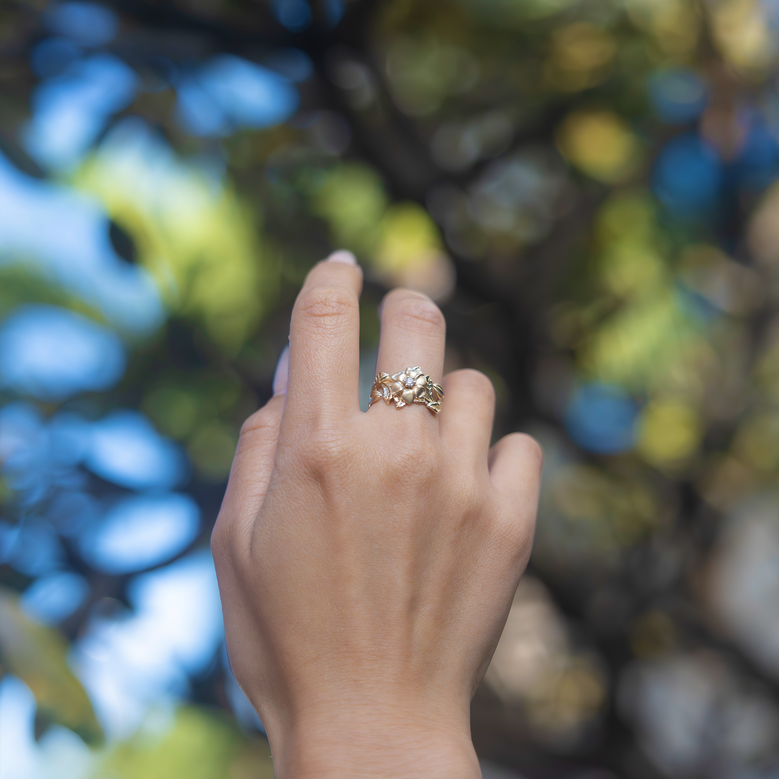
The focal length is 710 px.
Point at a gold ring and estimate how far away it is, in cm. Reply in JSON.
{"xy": [407, 390], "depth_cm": 19.3}
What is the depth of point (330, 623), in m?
0.17
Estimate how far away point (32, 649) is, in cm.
25.9
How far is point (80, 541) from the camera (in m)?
0.28
